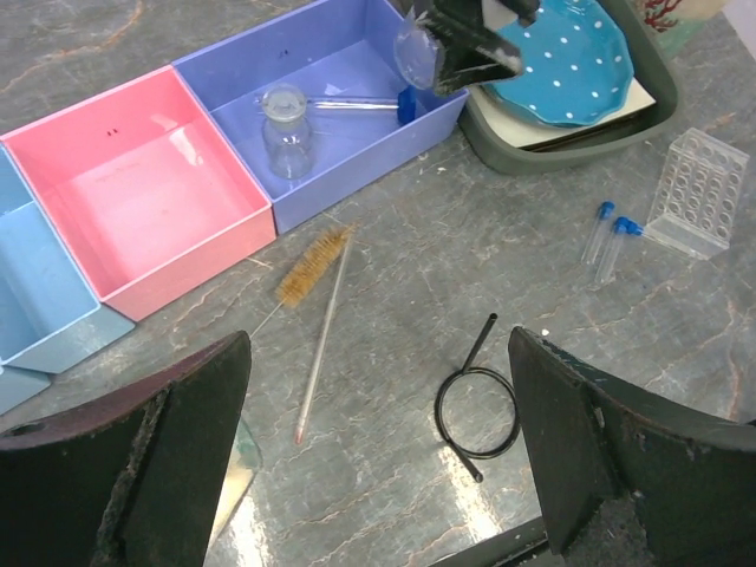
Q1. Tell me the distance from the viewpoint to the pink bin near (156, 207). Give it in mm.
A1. 442mm

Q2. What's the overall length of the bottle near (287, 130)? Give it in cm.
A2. 9.3cm

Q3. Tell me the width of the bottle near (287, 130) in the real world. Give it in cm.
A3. 4.3cm

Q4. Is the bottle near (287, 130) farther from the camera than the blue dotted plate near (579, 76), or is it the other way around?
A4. the blue dotted plate

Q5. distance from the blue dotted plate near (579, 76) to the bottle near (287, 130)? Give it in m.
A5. 0.333m

